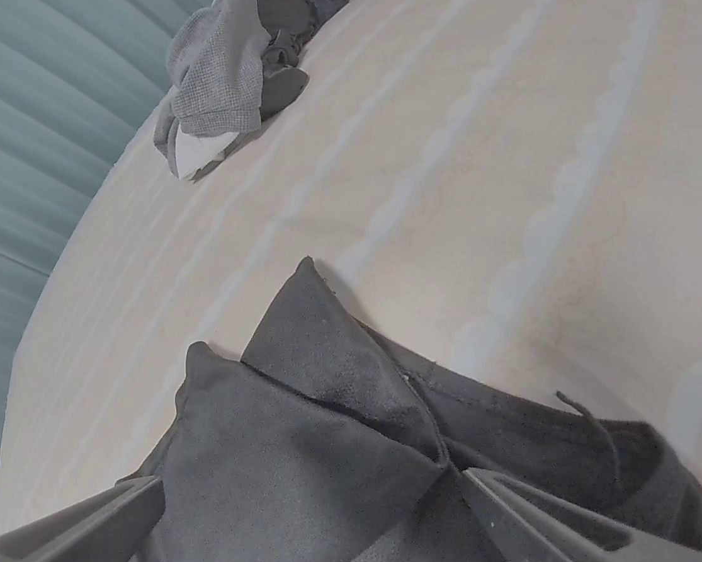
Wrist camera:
Question: Determine whether the surface at (386, 487) or the surface at (342, 373) is closer to the camera.
Answer: The surface at (386, 487)

Question: What's the z-distance of the surface at (4, 289) from the camera?
Answer: 1.006 m

Question: Determine whether the surface at (70, 155) is positioned farther from the camera than the surface at (290, 208). (yes/no)
Answer: Yes

Question: Could you check which is nearer to the camera, the surface at (181, 231) or the surface at (240, 561)?
Answer: The surface at (240, 561)

Question: Between the surface at (4, 289) and the surface at (290, 208), how far is it?
Answer: 1.740 m

Question: The surface at (70, 155) from the surface at (240, 561), distance?
Answer: 1.603 m

